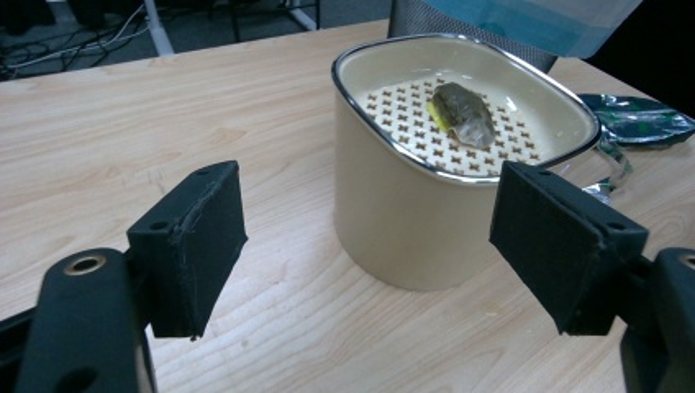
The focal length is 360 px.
For the log: distance between the surface at [69, 225] and the surface at [431, 354], in m? Leave out the unit.
0.285
Which of the surface at [469, 190] or the surface at [594, 280] is the shorter distance from the camera?
surface at [594, 280]
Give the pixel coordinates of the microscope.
Not found.
Check whether the camera can see a beige container.
Yes.
